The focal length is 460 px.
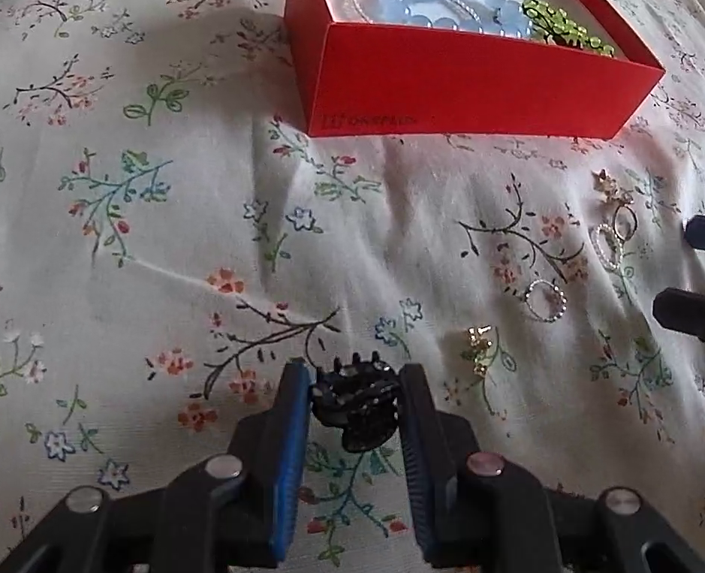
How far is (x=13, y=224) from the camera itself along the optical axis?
0.14m

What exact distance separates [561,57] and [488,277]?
99 millimetres

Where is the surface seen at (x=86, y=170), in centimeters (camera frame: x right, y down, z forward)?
(-10.2, -4.3, 15.2)

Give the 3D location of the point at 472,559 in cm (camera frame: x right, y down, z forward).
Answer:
(2.0, 4.5, 6.5)

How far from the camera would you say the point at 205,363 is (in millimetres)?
132

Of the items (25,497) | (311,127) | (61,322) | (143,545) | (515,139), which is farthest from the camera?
(515,139)

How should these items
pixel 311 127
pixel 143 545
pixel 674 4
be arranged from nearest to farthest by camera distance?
pixel 143 545 < pixel 311 127 < pixel 674 4

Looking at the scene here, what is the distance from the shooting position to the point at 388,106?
0.17 m

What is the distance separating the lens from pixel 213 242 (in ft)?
0.49

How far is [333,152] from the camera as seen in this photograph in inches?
7.10

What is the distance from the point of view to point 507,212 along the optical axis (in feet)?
0.58

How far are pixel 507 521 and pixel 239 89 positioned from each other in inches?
7.14

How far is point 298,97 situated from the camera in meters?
0.18

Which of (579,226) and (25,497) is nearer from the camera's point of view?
(25,497)

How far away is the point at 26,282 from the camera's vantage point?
0.13m

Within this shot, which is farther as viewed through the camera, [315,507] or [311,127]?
[311,127]

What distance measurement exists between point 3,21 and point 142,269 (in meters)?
0.22

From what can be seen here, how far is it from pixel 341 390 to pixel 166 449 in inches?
2.15

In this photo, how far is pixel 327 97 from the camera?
0.16 m

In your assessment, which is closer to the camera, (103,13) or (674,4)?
(103,13)

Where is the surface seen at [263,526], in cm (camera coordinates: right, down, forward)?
(-1.4, 3.8, 6.5)

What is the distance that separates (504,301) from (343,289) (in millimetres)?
60
